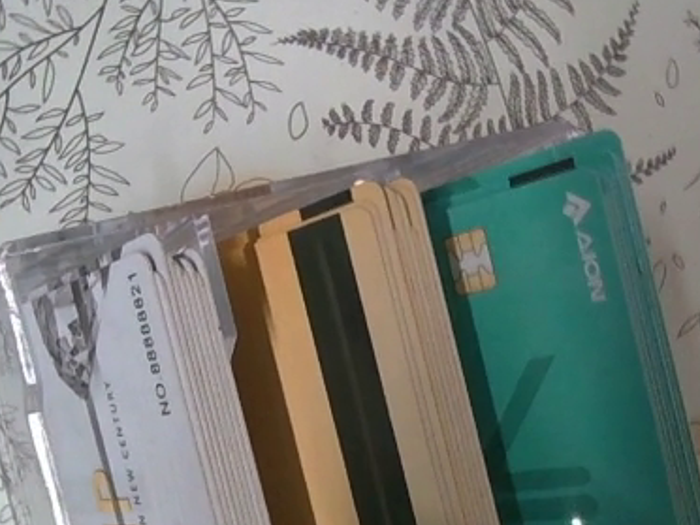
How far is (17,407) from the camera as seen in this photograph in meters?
0.165

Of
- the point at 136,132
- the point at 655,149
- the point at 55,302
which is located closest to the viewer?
the point at 55,302

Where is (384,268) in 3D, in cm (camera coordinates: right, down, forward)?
(0.6, 0.1, 12.2)

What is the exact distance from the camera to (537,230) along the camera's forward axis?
12.6 cm

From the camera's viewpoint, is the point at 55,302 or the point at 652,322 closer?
the point at 652,322

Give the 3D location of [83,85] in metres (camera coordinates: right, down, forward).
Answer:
(-0.060, -0.040, 0.178)

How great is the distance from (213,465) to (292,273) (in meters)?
0.035

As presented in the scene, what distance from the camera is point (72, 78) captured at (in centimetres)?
17.8

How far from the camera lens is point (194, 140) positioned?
0.594 ft

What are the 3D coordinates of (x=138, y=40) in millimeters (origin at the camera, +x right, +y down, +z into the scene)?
(-49, -51, 182)

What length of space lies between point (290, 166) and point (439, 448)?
89 millimetres

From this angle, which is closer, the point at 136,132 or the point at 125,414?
the point at 125,414

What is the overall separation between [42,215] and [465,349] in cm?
10.1

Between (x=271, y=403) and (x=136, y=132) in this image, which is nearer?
(x=271, y=403)

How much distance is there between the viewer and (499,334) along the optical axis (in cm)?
13.0

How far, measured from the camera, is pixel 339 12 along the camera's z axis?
192 millimetres

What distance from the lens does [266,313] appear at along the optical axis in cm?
13.5

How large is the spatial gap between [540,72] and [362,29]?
50 millimetres

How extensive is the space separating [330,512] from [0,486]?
78 millimetres

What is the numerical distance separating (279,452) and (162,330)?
1.23 inches

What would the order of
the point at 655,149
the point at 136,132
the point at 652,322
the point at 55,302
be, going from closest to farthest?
1. the point at 652,322
2. the point at 55,302
3. the point at 136,132
4. the point at 655,149

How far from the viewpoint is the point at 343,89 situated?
190 mm

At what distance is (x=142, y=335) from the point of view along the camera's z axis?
12.7 centimetres
